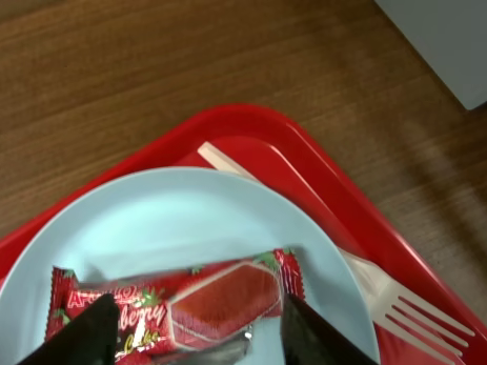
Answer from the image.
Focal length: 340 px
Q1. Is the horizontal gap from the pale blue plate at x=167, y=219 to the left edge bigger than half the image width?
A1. no

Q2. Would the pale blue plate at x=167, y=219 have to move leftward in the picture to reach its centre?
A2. no

